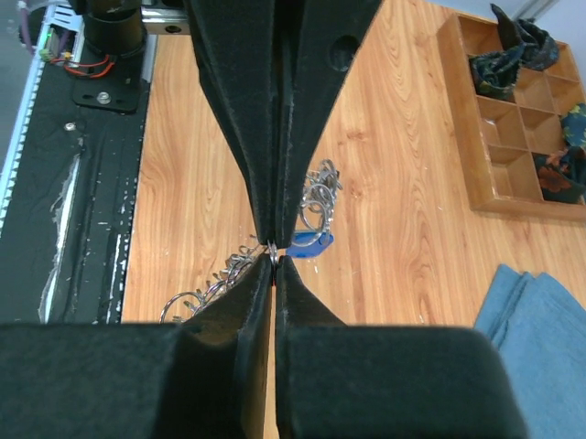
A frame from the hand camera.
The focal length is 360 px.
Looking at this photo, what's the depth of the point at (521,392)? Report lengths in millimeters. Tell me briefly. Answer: The point at (521,392) sits about 439 mm away.
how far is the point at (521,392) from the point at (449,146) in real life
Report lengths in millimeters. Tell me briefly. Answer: It comes to 355 mm.
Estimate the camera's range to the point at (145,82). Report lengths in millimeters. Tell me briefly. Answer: Looks like 444 mm.
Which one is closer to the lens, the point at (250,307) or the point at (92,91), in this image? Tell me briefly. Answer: That would be the point at (250,307).
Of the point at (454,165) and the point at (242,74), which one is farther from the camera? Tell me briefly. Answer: I think the point at (454,165).
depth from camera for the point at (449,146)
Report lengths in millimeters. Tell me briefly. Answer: About 564 mm from the camera.
